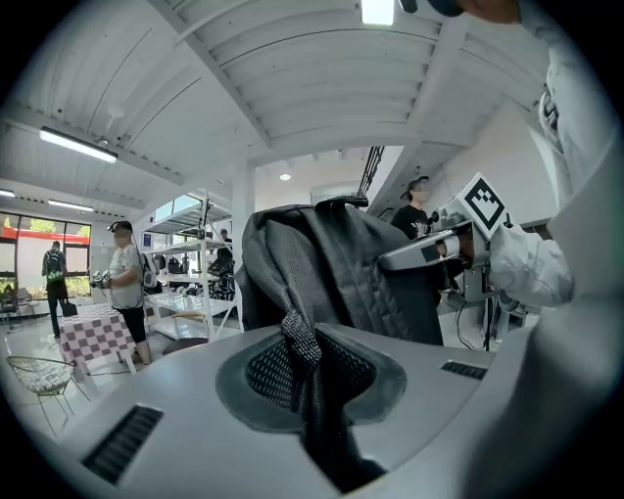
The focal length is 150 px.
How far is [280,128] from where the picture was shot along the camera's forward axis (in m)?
1.568

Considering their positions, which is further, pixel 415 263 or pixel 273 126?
pixel 273 126

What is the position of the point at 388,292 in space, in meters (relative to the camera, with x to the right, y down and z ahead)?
(0.099, 0.055, 0.176)

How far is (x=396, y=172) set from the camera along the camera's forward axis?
7.819 ft

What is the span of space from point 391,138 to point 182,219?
3.042 metres

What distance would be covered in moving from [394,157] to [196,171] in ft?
11.196

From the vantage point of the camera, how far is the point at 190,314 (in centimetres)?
117.2

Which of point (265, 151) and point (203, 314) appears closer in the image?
point (203, 314)

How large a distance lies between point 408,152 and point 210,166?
3143 mm

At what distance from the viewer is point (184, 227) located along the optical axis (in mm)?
2038

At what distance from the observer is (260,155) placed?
5.772 ft

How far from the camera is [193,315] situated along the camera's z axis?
46.34 inches

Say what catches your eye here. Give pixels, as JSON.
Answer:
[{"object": "strap", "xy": [295, 337]}]

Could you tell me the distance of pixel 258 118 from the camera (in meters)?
1.354

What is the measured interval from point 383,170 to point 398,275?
327.0cm

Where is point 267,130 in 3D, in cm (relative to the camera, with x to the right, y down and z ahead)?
(-56.8, -155.0, 157.1)

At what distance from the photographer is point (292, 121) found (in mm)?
1481

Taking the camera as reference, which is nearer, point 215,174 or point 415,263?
point 415,263
